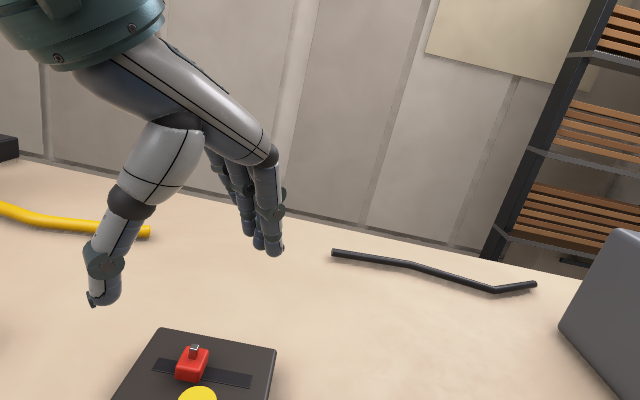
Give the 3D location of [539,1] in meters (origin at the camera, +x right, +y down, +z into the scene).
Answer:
(1.299, -1.175, 2.066)

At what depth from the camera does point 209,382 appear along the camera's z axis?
421 mm

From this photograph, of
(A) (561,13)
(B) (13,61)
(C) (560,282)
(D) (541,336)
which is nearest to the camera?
(D) (541,336)

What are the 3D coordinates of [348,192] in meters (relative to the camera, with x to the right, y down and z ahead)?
(0.206, -0.054, 2.526)

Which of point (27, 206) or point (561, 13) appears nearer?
point (27, 206)

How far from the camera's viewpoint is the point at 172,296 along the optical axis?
603 millimetres

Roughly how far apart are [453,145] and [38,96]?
2.829 metres

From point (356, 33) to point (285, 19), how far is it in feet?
1.464

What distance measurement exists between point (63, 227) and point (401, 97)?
6.854ft

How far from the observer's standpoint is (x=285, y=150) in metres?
2.485

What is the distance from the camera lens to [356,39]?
217.7 cm

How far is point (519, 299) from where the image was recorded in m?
0.867

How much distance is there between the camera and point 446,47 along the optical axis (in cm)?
216.5

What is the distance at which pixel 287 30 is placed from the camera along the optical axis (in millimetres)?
2170

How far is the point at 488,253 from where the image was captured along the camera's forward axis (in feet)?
7.086

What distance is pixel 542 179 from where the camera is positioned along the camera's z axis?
2.454 metres

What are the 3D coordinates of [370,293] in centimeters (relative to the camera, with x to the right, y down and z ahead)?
(10.8, 20.0, 74.6)

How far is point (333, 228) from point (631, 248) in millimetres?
650

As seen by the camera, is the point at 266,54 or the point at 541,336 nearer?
the point at 541,336

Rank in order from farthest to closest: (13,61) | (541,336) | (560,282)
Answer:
(13,61) > (560,282) > (541,336)

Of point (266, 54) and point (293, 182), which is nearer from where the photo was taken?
point (266, 54)

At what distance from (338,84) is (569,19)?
1.427 m

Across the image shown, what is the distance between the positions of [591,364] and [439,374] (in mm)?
339
